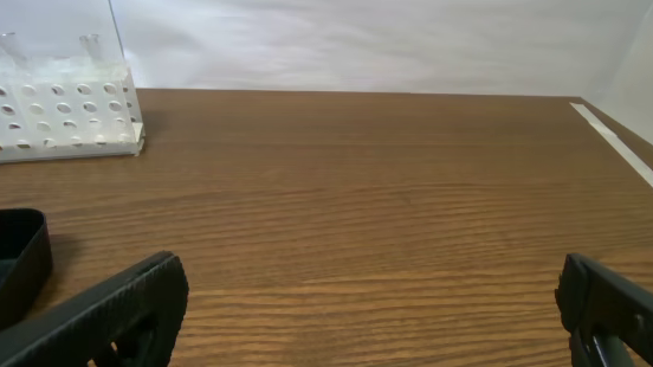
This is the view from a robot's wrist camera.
<question>Left or right: where is the rack at (65, 116) relative to the jaws?</question>
<answer>left</answer>
<question>How much approach distance remains between the fingertips and the rack at (65, 116)? (Unit: inches) Roughly is fine.</question>
<answer>11 inches</answer>
